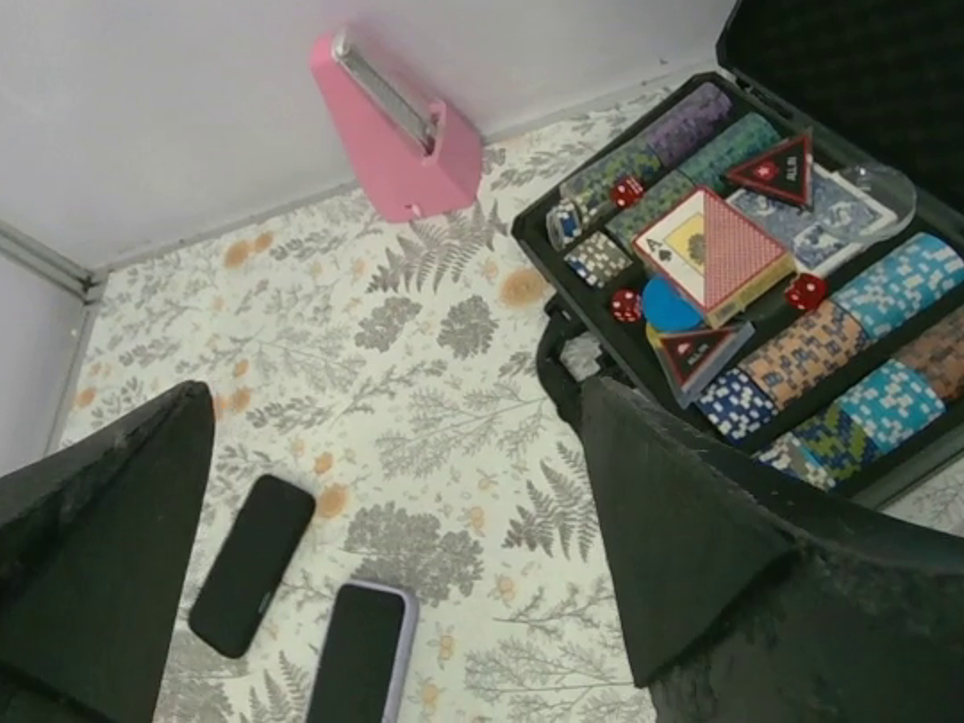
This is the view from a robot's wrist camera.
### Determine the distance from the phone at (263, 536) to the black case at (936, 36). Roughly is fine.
About 62 cm.

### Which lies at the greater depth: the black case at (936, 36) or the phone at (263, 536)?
The phone.

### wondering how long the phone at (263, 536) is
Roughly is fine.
About 15 cm.

